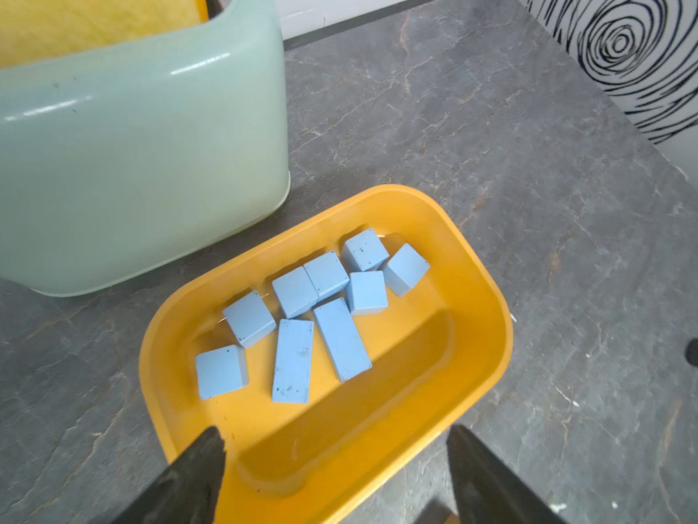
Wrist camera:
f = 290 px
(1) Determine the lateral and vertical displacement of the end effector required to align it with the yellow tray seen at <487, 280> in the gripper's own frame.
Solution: It's 4.8in to the right and 1.2in down in the gripper's frame.
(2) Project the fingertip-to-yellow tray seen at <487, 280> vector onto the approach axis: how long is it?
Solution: That'd be 5.6in.
